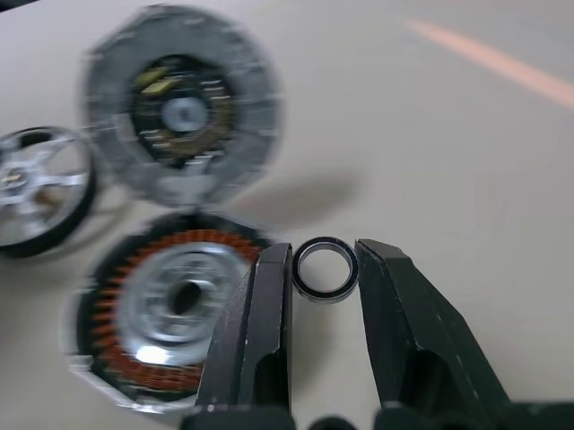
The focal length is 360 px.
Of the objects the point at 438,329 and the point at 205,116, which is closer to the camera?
the point at 438,329

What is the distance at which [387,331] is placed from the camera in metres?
0.07

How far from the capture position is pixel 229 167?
175 millimetres

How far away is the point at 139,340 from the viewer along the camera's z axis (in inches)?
5.57

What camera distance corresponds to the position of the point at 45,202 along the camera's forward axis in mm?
218

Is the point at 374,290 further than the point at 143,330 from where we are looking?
No

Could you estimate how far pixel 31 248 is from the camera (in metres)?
0.20

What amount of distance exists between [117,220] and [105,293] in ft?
0.27

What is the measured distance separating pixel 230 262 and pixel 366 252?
0.09 m

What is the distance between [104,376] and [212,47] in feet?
0.47

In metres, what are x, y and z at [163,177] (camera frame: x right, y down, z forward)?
(-0.058, -0.018, 0.173)

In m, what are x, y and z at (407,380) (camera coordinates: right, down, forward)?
(0.023, 0.030, 0.065)

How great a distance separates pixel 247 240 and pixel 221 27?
0.317 feet

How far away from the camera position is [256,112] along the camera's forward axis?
0.17 metres

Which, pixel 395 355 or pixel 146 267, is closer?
pixel 395 355

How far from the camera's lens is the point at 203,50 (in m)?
0.16

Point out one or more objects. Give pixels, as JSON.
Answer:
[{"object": "small dark ring", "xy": [325, 270]}]

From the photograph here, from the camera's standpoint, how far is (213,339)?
6.5 centimetres
